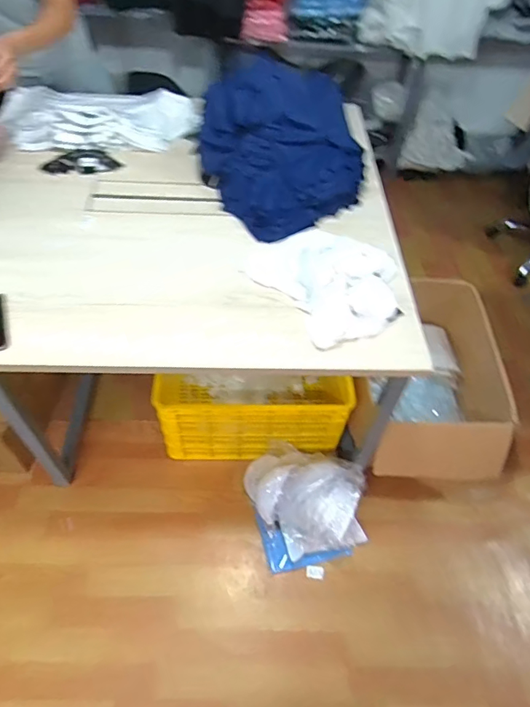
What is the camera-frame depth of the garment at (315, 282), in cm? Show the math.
Opposite edges: (246, 271), (396, 271)
Actual size across the line of sight ~ 36.3 cm
Apparent size = 396 - 246 = 150 px
Focal length ~ 480 px
Depth = focal length * actual size / apparent size = 480 * 36.3 / 150 = 116.2 cm
